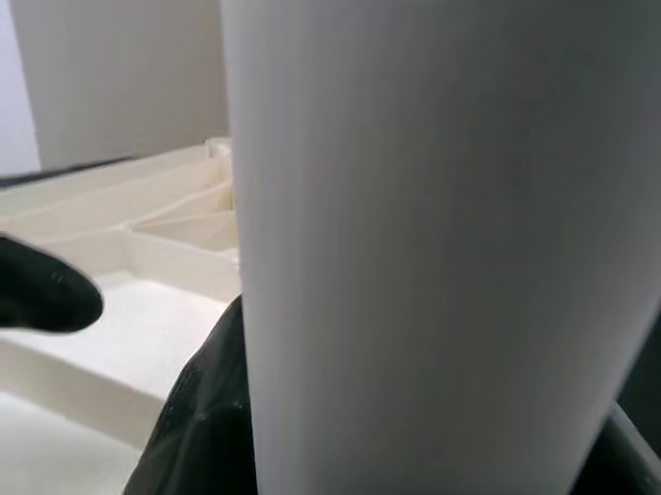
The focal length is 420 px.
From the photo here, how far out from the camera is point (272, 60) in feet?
0.152

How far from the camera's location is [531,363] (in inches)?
2.17

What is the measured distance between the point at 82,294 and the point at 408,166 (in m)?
0.101

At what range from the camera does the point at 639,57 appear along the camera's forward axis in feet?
0.138

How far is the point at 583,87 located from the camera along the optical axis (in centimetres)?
4.2

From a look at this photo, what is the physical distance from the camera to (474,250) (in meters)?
0.049

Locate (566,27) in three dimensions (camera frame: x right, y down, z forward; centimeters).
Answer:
(2.3, -2.0, 4.0)

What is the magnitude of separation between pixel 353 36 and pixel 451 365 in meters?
0.042

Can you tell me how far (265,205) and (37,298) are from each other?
8.6 centimetres

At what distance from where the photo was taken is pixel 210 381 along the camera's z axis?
0.212ft

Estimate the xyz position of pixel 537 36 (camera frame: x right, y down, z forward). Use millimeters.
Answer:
(20, -20, 40)

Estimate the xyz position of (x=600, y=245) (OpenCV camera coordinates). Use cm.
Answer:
(3.2, 0.1, 5.0)

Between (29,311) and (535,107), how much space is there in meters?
0.121

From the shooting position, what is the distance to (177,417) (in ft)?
0.198

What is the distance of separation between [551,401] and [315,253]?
0.130 feet

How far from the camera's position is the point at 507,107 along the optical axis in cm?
4.3

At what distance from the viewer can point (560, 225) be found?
4.8 centimetres
